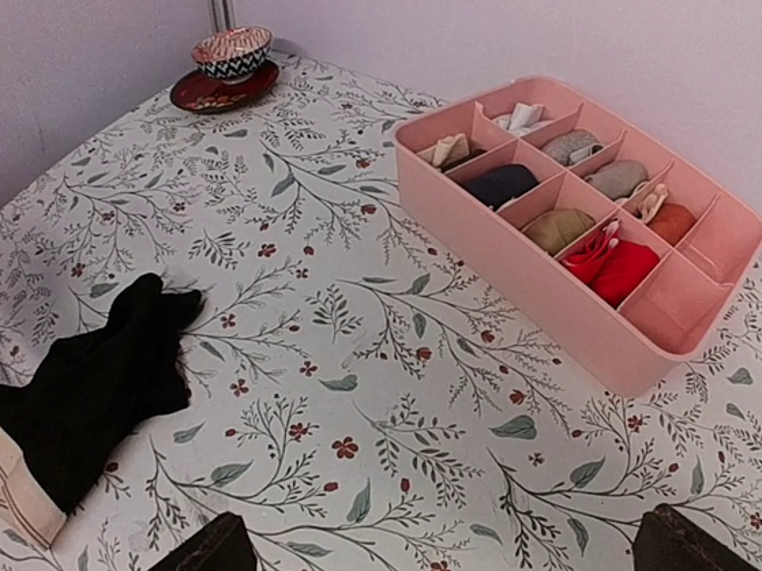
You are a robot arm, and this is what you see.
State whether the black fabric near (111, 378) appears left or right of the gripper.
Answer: left
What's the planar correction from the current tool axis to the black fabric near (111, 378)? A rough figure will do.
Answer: 23 cm to the left, then 8 cm down
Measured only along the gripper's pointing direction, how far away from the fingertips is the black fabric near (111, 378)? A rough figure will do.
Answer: 16 cm
